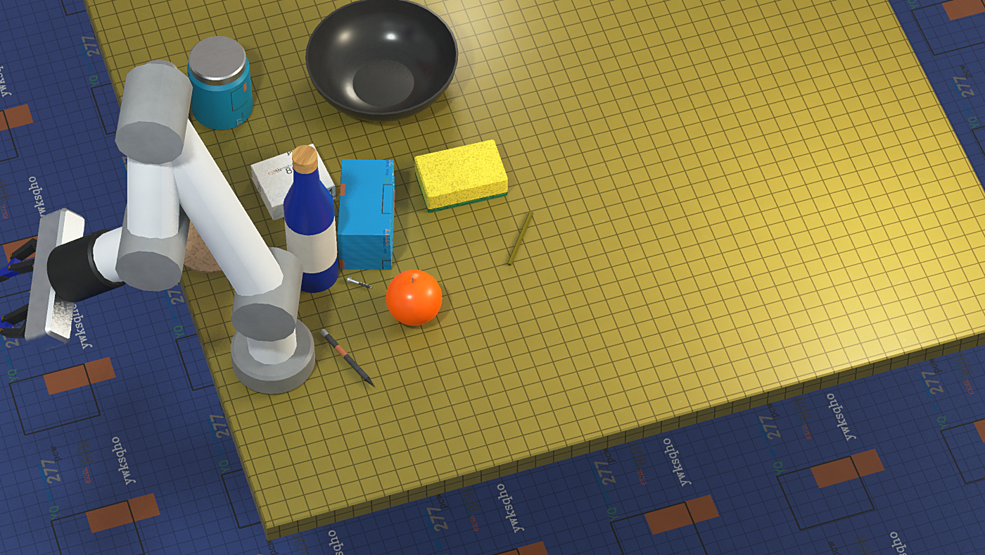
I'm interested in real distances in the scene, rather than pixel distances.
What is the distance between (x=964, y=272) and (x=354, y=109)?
0.78 meters

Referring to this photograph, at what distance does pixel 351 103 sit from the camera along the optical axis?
4.93 meters

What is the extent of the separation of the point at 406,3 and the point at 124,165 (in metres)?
1.07

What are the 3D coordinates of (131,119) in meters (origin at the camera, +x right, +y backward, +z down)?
(-0.394, -4.287, -0.173)

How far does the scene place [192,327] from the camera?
5.73m

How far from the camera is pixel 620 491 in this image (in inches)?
218.65

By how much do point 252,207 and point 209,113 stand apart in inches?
5.41

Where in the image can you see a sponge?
(461,176)

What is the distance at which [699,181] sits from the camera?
485.4 cm

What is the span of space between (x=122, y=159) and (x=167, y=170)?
1578 millimetres

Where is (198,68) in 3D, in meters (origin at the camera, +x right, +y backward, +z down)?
(-0.364, -4.839, -0.258)

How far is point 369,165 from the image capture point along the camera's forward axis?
15.697 feet

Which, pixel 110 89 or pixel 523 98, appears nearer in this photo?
pixel 523 98

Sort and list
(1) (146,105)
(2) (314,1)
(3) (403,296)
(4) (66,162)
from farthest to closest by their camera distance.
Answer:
(4) (66,162) → (2) (314,1) → (3) (403,296) → (1) (146,105)

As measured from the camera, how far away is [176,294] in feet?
18.93

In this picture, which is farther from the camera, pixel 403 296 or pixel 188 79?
pixel 403 296

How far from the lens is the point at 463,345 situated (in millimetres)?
4709

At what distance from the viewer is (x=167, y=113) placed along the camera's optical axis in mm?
4293
